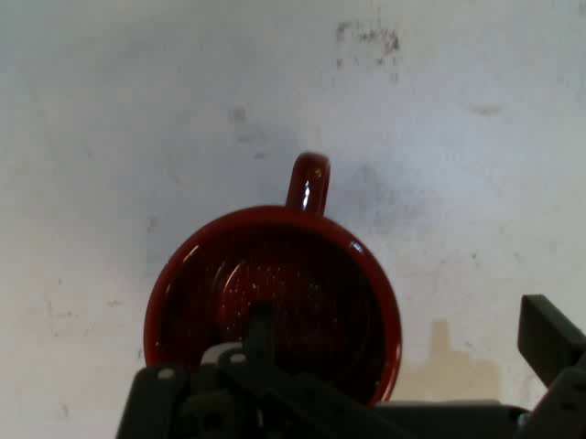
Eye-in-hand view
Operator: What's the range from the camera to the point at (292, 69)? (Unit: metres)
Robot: 0.299
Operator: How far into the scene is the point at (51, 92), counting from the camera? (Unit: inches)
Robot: 12.4
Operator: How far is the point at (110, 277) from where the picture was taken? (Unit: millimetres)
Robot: 308
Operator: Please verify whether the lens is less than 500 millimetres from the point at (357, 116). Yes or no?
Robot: yes
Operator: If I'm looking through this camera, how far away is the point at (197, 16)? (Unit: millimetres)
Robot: 306
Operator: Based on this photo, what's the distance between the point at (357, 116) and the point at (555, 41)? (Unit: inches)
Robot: 4.1
